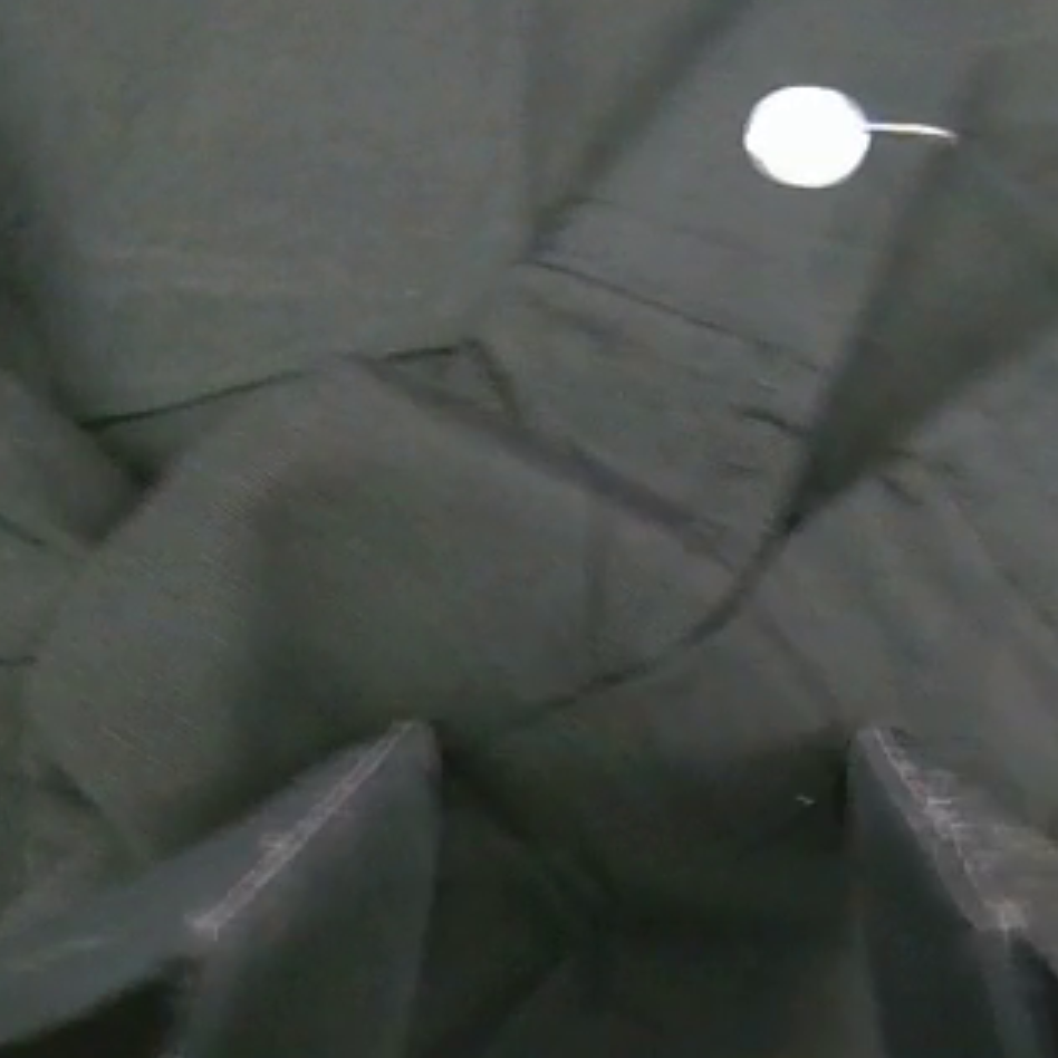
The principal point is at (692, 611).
Input: Using a camera-centered coordinate system with x right, y down, z forward, where is the pale button, in centimeters?
Output: (1.3, -5.6, 15.4)
